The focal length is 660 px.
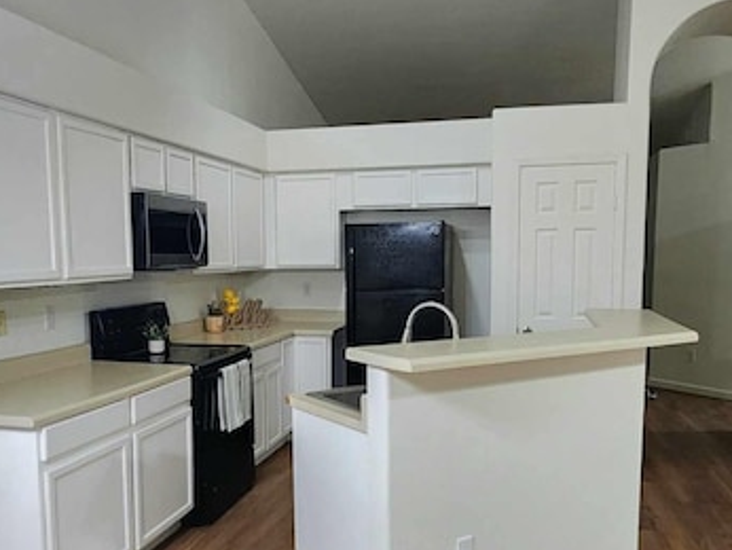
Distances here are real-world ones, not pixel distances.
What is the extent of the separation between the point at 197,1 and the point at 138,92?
1.48 meters

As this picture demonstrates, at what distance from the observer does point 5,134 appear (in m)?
2.56

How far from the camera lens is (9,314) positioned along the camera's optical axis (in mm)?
2929

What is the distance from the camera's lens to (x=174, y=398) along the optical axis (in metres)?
3.10

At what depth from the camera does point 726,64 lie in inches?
259

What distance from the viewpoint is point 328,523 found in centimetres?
237

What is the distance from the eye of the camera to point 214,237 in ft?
14.2

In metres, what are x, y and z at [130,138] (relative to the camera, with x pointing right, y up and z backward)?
(-1.19, 0.68, -3.39)

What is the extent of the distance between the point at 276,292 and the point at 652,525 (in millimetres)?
3471

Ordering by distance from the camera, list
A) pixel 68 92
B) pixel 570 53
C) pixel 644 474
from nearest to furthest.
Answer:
pixel 68 92 → pixel 644 474 → pixel 570 53

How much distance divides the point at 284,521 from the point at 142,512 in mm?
865

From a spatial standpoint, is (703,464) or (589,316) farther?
(703,464)

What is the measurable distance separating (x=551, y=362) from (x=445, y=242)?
2617mm

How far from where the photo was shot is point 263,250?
5.19m

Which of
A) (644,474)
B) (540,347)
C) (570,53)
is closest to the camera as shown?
(540,347)

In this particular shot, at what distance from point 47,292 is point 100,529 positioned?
4.01 feet

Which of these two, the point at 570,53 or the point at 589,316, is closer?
the point at 589,316

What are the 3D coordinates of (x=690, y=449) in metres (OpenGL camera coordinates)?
(2.36, -1.28, -4.71)

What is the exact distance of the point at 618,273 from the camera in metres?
4.23

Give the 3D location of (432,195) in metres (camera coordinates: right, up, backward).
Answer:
(0.50, 0.58, -5.02)

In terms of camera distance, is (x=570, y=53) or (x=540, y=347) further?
(x=570, y=53)

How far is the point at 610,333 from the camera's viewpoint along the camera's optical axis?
2436 millimetres

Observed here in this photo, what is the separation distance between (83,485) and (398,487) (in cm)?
126
